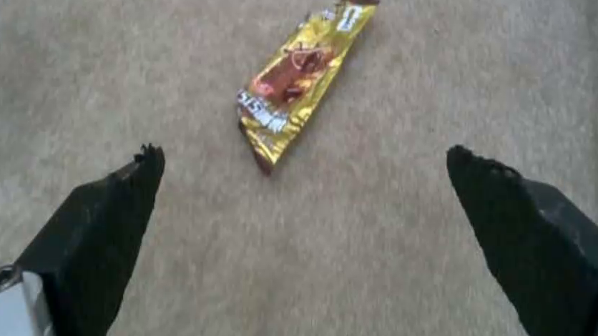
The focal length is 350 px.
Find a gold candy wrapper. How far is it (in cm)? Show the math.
Position in the image: (276, 104)
Endpoints: (275, 53), (326, 89)
Apparent size = sqrt((326 - 275)**2 + (89 - 53)**2) = 62 px
Physical size ~ 6.7 cm
Distance from the camera = focal length * physical size / apparent size = 350 * 6.7 / 62 = 37.8 cm
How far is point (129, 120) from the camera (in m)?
0.346
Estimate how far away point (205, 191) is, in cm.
31.6
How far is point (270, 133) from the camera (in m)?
0.323
